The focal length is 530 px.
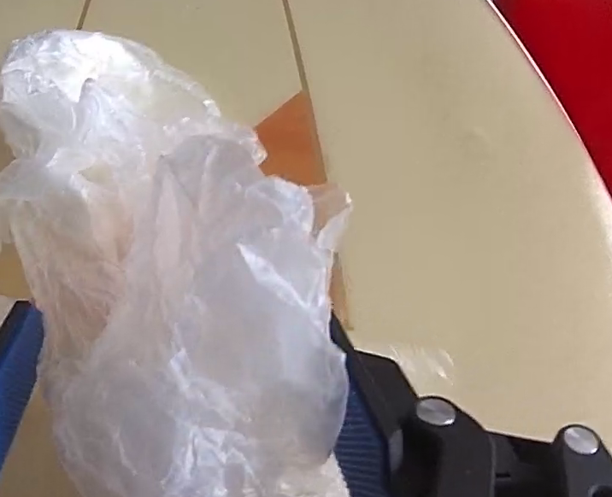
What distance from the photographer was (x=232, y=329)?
9.0cm

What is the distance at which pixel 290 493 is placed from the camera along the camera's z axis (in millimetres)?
90

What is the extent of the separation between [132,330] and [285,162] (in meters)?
0.102

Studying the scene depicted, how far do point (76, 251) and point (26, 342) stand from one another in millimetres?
22

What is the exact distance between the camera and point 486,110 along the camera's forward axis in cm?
20.3

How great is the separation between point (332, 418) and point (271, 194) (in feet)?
0.140

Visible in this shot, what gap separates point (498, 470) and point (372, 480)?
0.021 m

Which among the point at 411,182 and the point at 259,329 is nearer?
the point at 259,329

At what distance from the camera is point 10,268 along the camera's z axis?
0.143 m

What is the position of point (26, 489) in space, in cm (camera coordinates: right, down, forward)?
(-6.8, 6.6, 11.3)

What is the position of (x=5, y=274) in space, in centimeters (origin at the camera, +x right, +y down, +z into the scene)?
(-9.0, 1.0, 14.2)

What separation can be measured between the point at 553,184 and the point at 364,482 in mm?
146

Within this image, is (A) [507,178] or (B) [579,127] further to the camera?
(B) [579,127]

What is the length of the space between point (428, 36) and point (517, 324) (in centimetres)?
14.2

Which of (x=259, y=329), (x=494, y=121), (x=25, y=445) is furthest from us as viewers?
(x=494, y=121)

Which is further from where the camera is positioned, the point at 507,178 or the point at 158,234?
the point at 507,178

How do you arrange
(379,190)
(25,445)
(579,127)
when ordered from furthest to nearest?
(579,127) → (379,190) → (25,445)

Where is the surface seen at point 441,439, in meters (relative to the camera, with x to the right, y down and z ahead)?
(0.022, 0.030, 0.077)

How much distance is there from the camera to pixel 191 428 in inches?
3.37

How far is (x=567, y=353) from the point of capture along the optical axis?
149mm

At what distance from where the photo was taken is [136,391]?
87 mm

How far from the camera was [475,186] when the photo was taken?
7.12 inches

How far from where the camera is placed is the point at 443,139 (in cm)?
19.2
